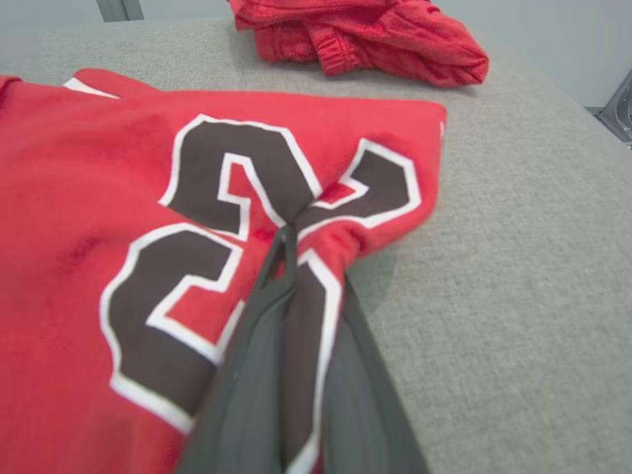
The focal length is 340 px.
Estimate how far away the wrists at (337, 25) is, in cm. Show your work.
Actual size ≈ 14.4 cm
Opposite edges: (233, 15), (474, 40)
Size in the image = √((474 - 233)² + (40 - 15)²) = 242 px
Distance from the camera = focal length · actual size / size in the image = 340 · 14.4 / 242 = 20.2 cm
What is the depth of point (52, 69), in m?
0.223
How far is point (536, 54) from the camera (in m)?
0.672
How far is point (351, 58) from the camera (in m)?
0.210
